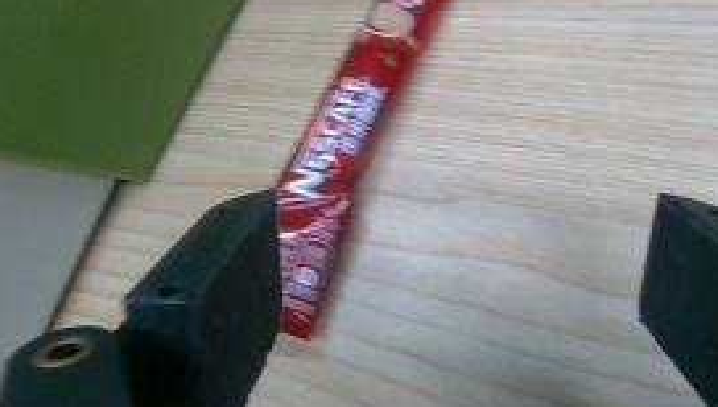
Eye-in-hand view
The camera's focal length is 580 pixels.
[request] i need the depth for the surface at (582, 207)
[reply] 144 millimetres
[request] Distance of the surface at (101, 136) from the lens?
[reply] 164 millimetres
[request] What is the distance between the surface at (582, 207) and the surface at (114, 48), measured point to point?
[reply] 133 millimetres
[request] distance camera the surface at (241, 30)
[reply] 210 millimetres
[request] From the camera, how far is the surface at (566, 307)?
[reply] 132 millimetres
